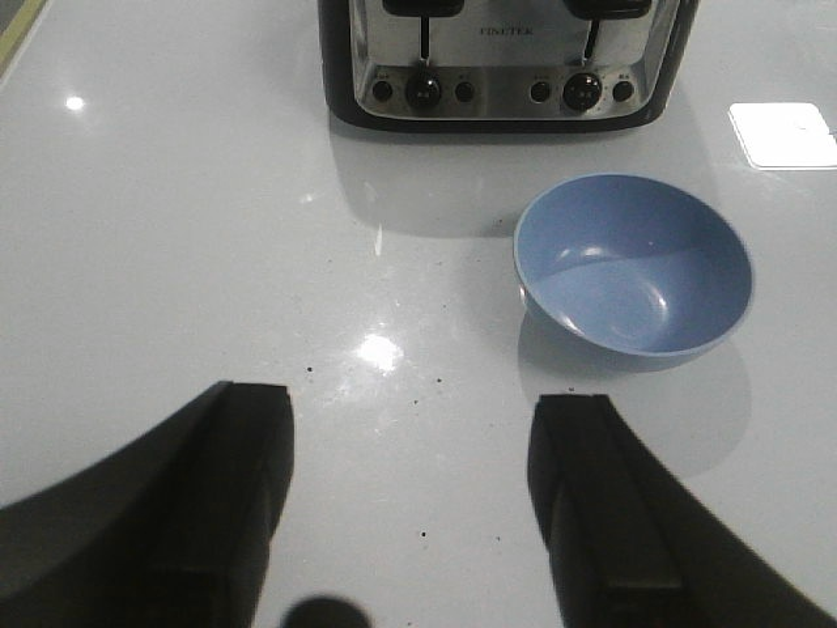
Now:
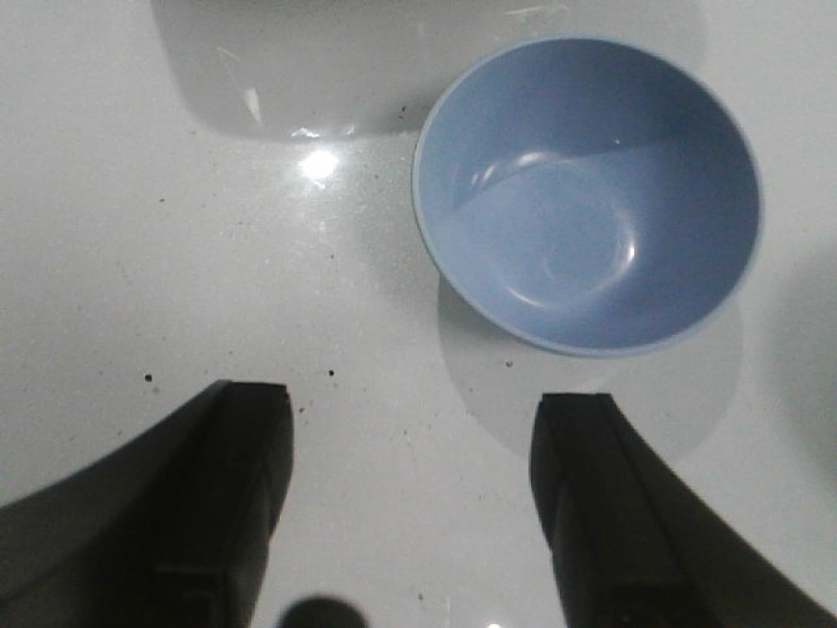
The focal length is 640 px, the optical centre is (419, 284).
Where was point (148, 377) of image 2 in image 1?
[309, 368]
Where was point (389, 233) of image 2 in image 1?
[485, 296]
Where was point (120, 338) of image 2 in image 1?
[292, 344]
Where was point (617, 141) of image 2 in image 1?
[653, 248]
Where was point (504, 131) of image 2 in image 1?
[571, 234]
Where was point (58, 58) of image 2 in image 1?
[268, 174]
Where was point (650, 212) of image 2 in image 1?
[677, 295]
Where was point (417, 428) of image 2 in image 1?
[500, 425]
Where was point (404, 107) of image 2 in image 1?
[500, 221]
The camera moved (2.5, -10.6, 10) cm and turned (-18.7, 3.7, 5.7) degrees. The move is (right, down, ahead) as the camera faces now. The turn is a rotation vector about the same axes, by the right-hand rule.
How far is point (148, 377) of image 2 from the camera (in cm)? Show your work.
Same point in image 1: (309, 368)
Lens distortion: small
Without the rotation = (309, 368) rotated by (18.7, -3.7, -5.7) degrees = (263, 170)
Shift in y = 170 - 377 = -207 px
Pixels from centre = 170 - 284 = -114 px
Depth = (focal length * move down - pixels from centre * move ahead) / shift = (640 * (-10.6) - (-114) * 10) / (-207) = (-6784 - (-1140)) / (-207) = -5644 / (-207) = 27.3 cm
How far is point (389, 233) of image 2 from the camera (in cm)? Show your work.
Same point in image 1: (485, 296)
Lens distortion: small
Without the rotation = (485, 296) rotated by (18.7, -3.7, -5.7) degrees = (436, 76)
Shift in y = 76 - 233 = -157 px
Pixels from centre = 76 - 284 = -208 px
Depth = (focal length * move down - pixels from centre * move ahead) / shift = (640 * (-10.6) - (-208) * 10) / (-157) = (-6784 - (-2080)) / (-157) = -4704 / (-157) = 30.0 cm
